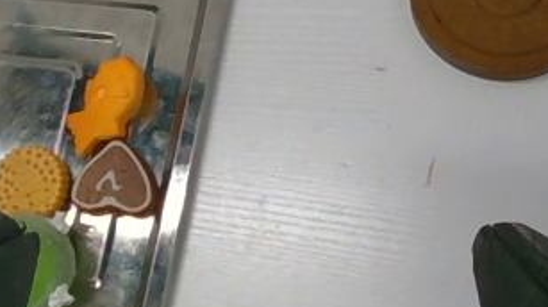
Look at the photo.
1. If this photo were flipped top to bottom, which half would the round biscuit appear in, right or left?
left
2. If the photo were rotated 180 degrees, which side of the brown heart would the round biscuit be on, left or right?
right
